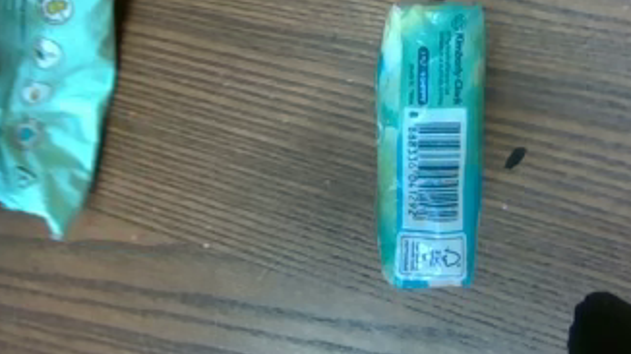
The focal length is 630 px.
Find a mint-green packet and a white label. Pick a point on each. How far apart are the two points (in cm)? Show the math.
Mint-green packet: at (434, 47), depth ~ 15.9 cm
White label: at (434, 126), depth ~ 16.0 cm
Gap in the image plane ~ 2.0 cm
Depth gap = 16.0 - 15.9 = 0.1 cm
Distance = sqrt(gap in the image plane**2 + depth gap**2) = sqrt(2.0**2 + 0.1**2) = 2.0 cm
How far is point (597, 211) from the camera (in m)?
0.20
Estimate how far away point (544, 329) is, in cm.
20.4
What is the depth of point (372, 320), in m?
0.22
